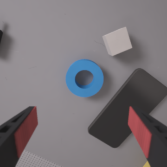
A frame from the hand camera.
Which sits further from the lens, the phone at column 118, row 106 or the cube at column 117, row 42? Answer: the phone
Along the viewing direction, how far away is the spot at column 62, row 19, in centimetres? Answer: ~21.9 cm
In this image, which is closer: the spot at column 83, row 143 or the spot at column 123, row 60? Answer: the spot at column 123, row 60
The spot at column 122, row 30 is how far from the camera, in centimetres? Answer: ~19.6 cm
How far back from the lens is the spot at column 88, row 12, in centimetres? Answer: ~21.7 cm
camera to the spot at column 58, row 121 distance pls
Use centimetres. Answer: ~27.2 cm
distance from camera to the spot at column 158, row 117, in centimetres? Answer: ~27.2 cm
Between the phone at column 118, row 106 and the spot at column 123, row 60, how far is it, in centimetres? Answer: ~8.4 cm
